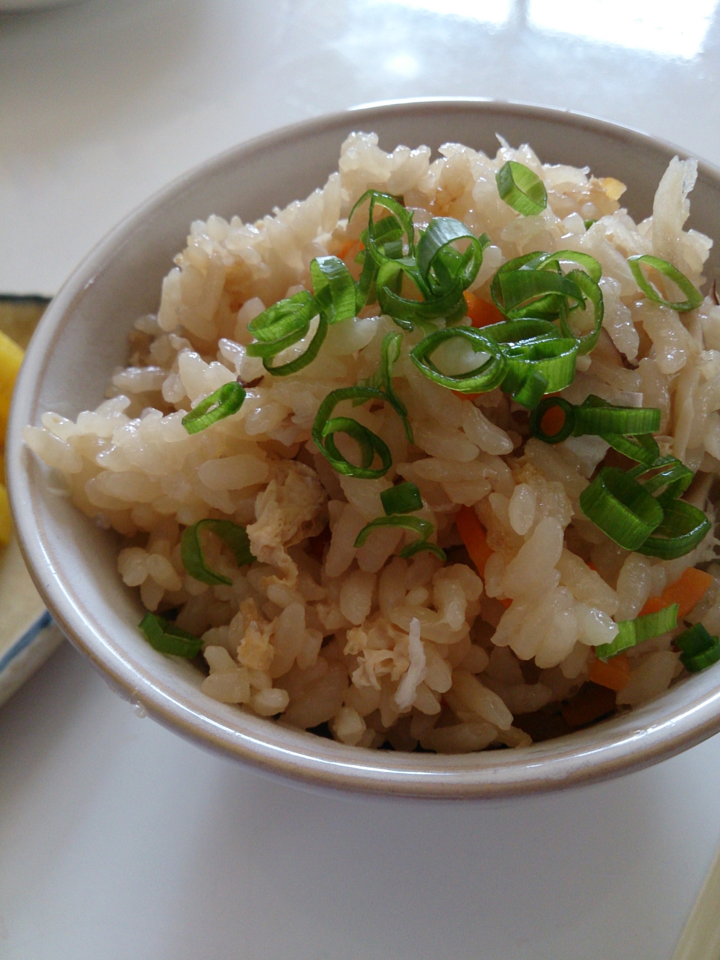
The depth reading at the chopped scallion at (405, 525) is 0.18 m.
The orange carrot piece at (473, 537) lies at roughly 0.19 m from the camera.
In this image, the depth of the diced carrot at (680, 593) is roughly 0.19 m.
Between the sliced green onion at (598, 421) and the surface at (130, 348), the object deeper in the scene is the surface at (130, 348).
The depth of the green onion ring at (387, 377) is 0.18 m.
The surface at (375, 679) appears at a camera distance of 0.18 m.
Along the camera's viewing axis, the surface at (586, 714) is 0.19 m out.
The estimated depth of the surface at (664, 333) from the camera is 0.19 m.
